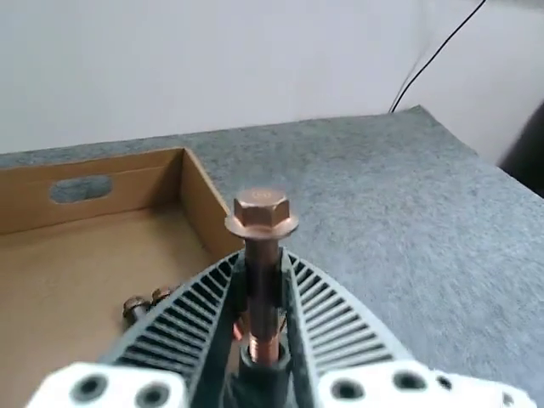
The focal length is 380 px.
[request] depth of the spot at (419, 119)
[reply] In camera coordinates, the spot at (419, 119) has a depth of 69.9 centimetres.
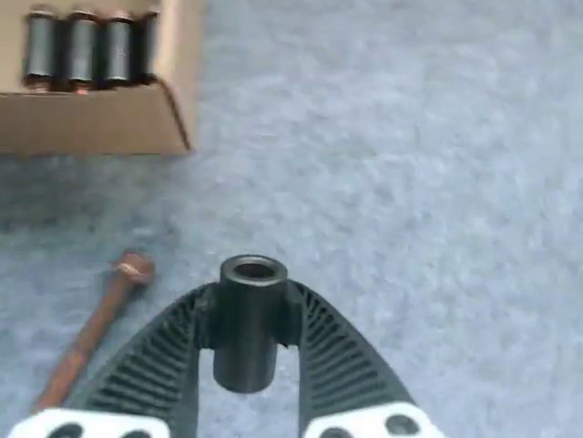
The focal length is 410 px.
[request] depth of the bolt at pixel (89, 332)
[reply] In camera coordinates, the bolt at pixel (89, 332) has a depth of 17.9 centimetres.
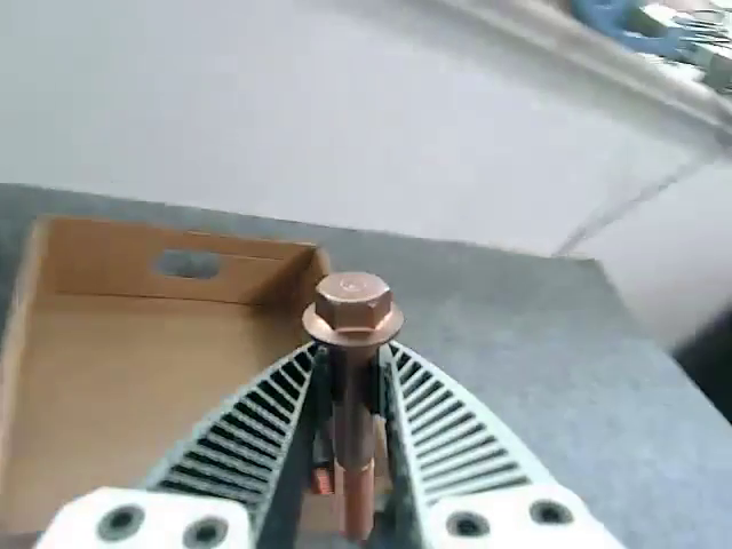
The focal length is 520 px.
[request] depth of the bolt at pixel (352, 315)
[reply] In camera coordinates, the bolt at pixel (352, 315) has a depth of 11.4 centimetres.
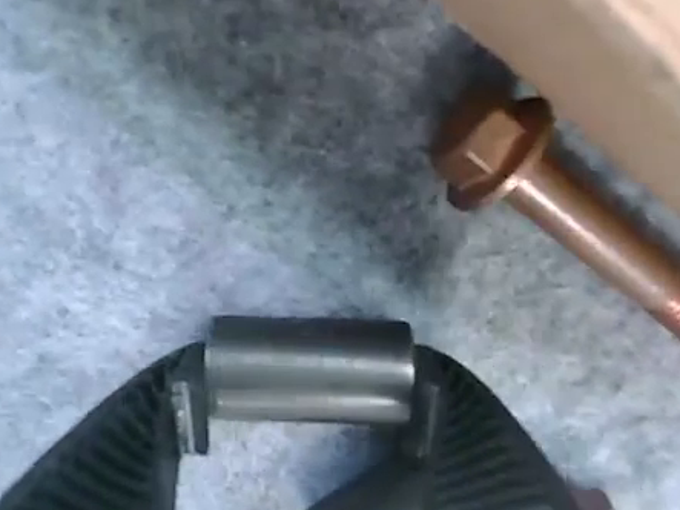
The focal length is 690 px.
[request] depth of the spot at (392, 349)
[reply] In camera coordinates, the spot at (392, 349) has a depth of 11.5 centimetres.
